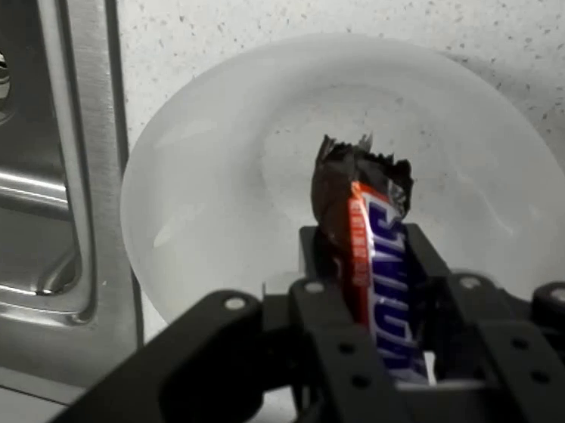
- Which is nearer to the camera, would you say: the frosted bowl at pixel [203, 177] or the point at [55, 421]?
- the point at [55, 421]
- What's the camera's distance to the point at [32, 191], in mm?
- approximately 487 mm
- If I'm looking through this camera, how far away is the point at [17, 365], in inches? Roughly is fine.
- approximately 19 in
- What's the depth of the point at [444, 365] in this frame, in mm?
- approximately 124 mm
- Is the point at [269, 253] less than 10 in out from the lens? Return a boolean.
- false
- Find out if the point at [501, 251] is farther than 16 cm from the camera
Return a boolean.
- true
